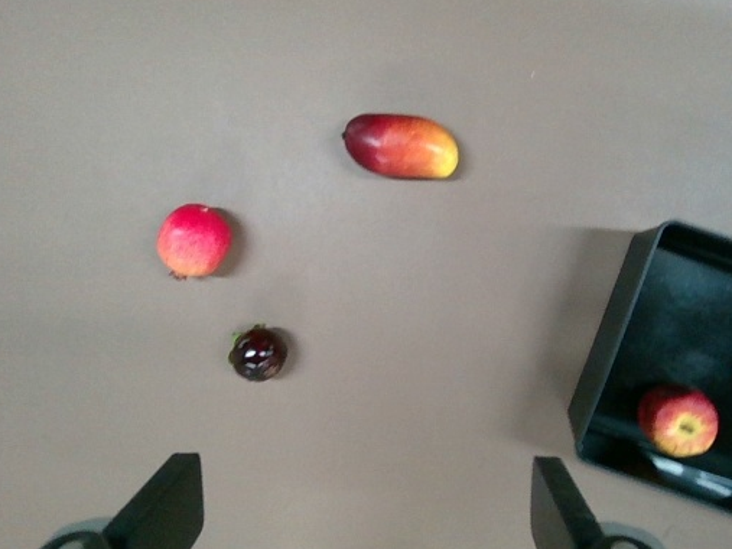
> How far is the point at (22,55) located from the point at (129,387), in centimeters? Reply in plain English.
The straight-line distance between the point at (22,55) and the point at (129,387) is 41.7 centimeters.
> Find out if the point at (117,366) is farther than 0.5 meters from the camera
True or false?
true
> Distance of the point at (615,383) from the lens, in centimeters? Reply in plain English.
The point at (615,383) lies at roughly 60.2 centimeters from the camera.
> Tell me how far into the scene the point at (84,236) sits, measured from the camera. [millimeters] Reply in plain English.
The depth of the point at (84,236) is 694 millimeters.
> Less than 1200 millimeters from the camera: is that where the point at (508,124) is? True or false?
true
